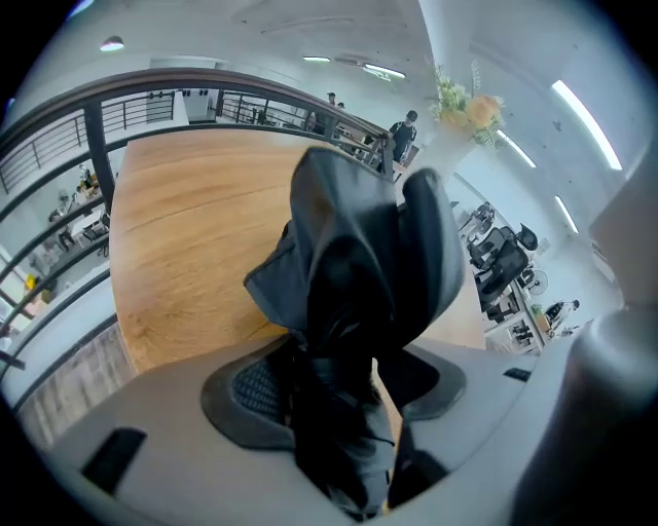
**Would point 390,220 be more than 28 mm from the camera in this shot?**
Yep

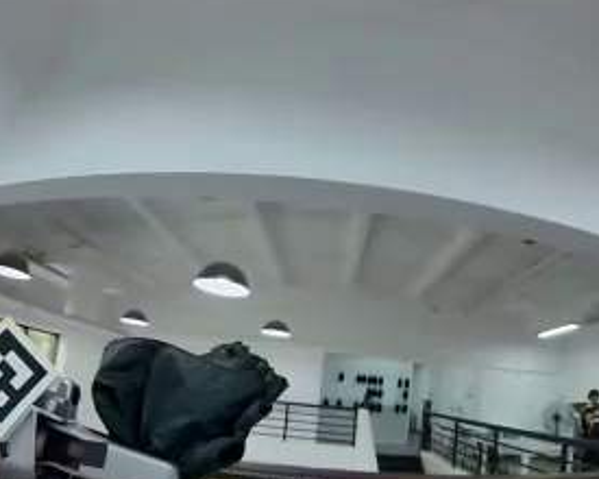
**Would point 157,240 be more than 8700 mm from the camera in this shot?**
Nope

